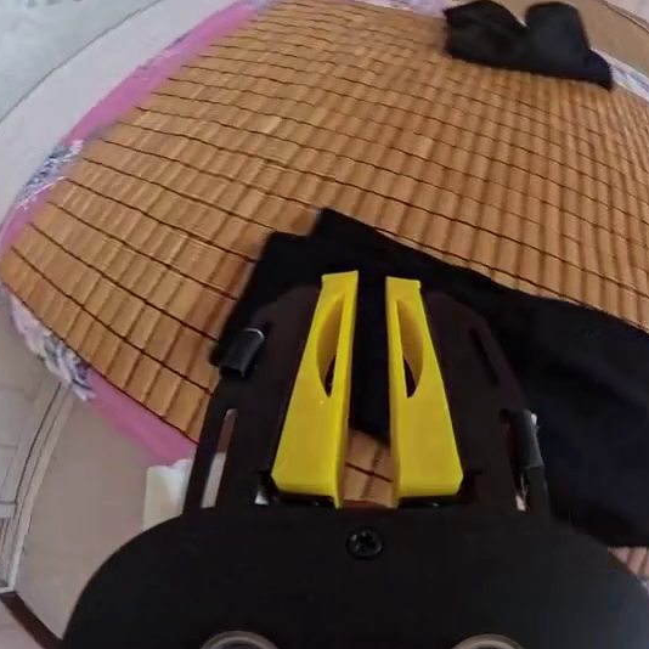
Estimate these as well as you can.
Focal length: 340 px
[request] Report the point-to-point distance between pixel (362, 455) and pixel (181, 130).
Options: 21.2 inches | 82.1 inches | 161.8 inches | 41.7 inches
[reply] 21.2 inches
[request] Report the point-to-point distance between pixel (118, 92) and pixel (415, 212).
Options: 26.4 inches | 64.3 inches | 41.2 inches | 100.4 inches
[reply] 26.4 inches
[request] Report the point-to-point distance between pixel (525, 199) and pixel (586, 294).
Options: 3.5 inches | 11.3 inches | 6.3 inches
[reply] 6.3 inches
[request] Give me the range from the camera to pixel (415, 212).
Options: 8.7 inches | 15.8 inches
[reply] 15.8 inches
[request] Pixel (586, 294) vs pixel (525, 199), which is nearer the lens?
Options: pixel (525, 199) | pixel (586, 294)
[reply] pixel (586, 294)
